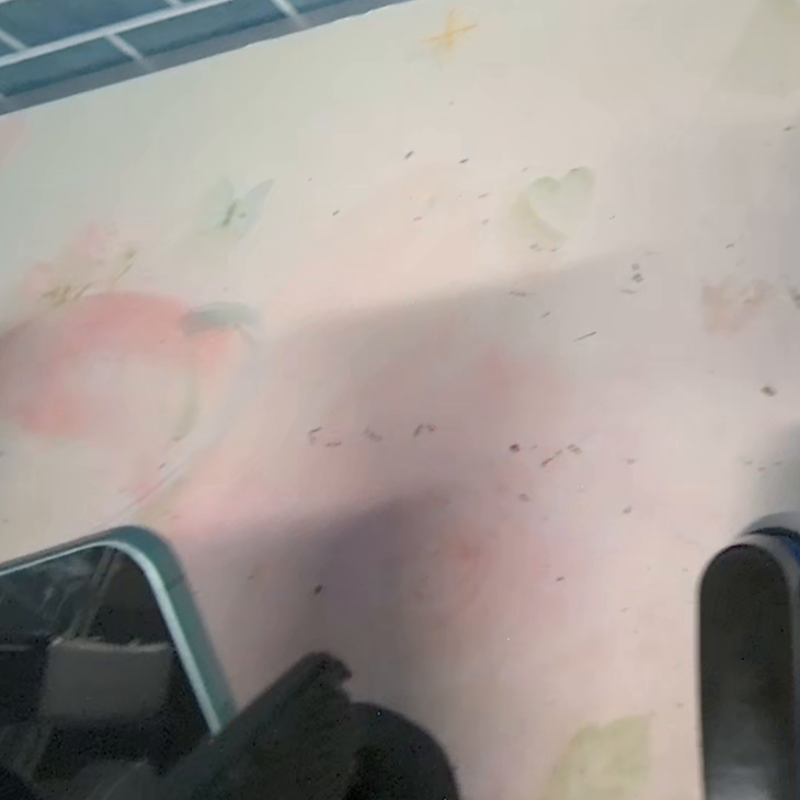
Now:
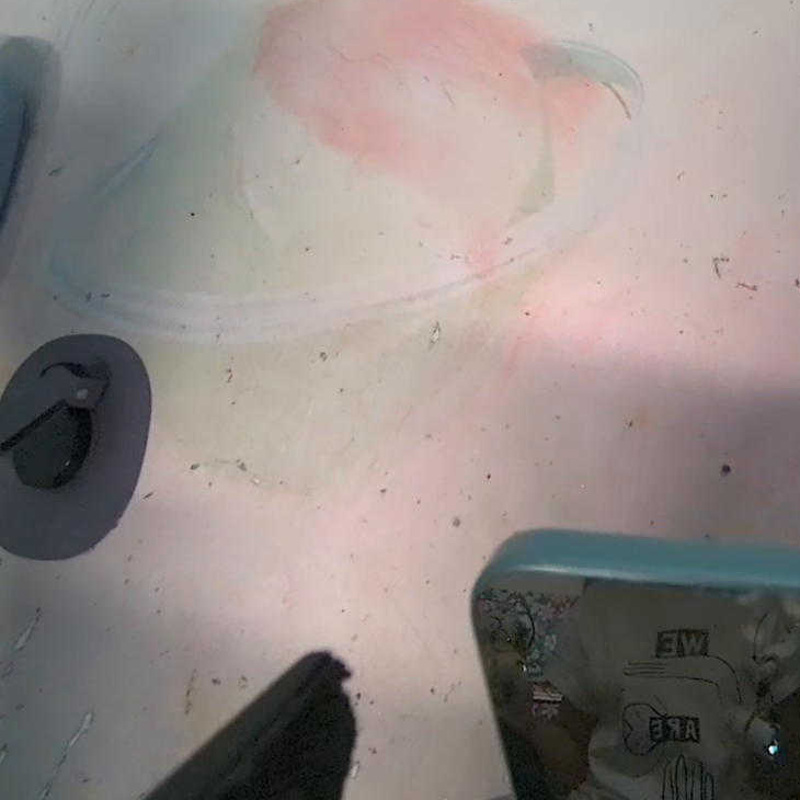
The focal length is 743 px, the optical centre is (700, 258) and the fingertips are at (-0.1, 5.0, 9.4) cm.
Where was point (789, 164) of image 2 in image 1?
[360, 348]
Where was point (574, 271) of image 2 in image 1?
[210, 473]
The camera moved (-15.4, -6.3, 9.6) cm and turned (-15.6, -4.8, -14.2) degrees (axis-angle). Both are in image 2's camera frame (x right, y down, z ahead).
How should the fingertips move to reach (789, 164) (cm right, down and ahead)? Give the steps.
Same point in image 1: (360, 348)
Lens distortion: small
With the camera's turn undone = (360, 348) rotated by (15.6, 4.8, 14.2) degrees = (440, 69)
Disparity in x = 440 - 789 = -349 px
Pixels from centre = 440 - 700 = -260 px
Depth = (focal length · move right - pixels from centre · move ahead) / disparity = (743 · (-15.4) - (-260) · 9.6) / (-349) = (-11442.2 - (-2496)) / (-349) = -8946.2 / (-349) = 25.6 cm
Right of the camera ≈ 3.0 cm
Down from the camera ≈ -3.0 cm
From the fingertips = (right, down, depth) - fingertips = (3.0, -3.0, 25.6) - (-0.1, 5.0, 9.4) = (3.1, -8.0, 16.2) cm
Between the fingers? no
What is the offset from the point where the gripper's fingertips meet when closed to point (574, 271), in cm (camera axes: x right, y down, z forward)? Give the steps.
Same point in image 1: (210, 473)
Lens distortion: small
With the camera's turn undone = (210, 473) rotated by (15.6, 4.8, 14.2) degrees = (292, 152)
Disparity in x = 292 - 574 = -282 px
Pixels from centre = 292 - 700 = -408 px
Depth = (focal length · move right - pixels from centre · move ahead) / disparity = (743 · (-15.4) - (-408) · 9.6) / (-282) = (-11442.2 - (-3916.8)) / (-282) = -7525.4 / (-282) = 26.7 cm
Right of the camera = (x - centre x) · depth / focal length = (574 - 700) · 26.7 / 743 = -4.5 cm
Down from the camera = (y - centre y) · depth / focal length = (271 - 258) · 26.7 / 743 = 0.5 cm
From the fingertips = (right, down, depth) - fingertips = (-4.5, 0.5, 26.7) - (-0.1, 5.0, 9.4) = (-4.4, -4.5, 17.3) cm
Between the fingers? no
